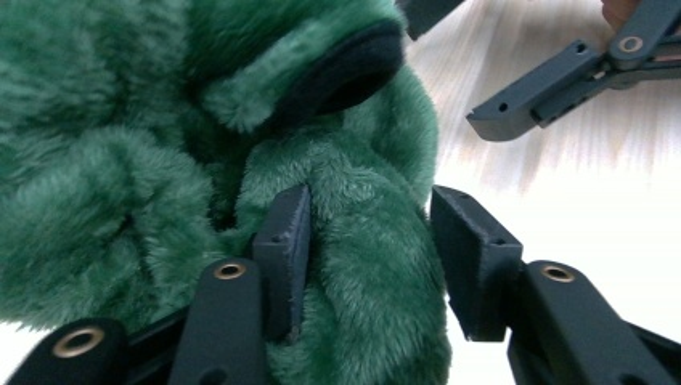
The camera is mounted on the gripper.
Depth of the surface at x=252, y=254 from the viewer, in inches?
2.7 inches
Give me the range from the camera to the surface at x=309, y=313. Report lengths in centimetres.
7.3 centimetres
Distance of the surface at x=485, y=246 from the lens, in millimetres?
69 millimetres
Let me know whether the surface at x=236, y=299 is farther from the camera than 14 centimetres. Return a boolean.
False
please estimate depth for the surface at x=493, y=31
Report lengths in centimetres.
19.3 centimetres
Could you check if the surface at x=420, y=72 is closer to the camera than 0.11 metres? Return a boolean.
False
